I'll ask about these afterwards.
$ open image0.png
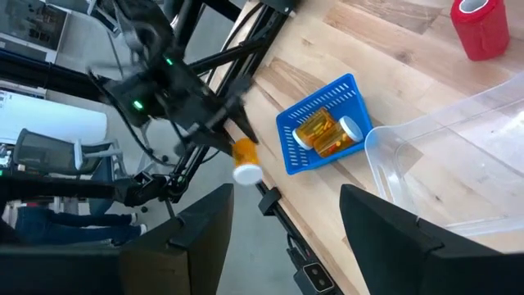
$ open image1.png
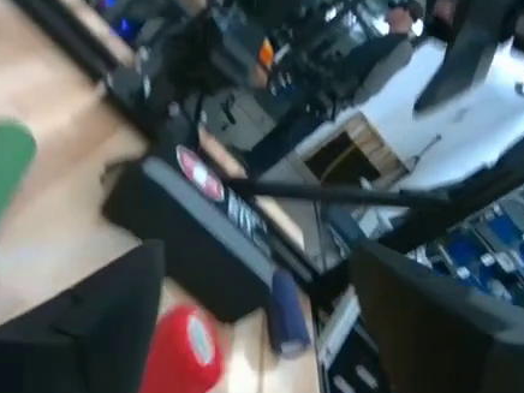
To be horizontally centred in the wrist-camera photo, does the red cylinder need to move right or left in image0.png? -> Left.
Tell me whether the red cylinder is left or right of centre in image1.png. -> Left.
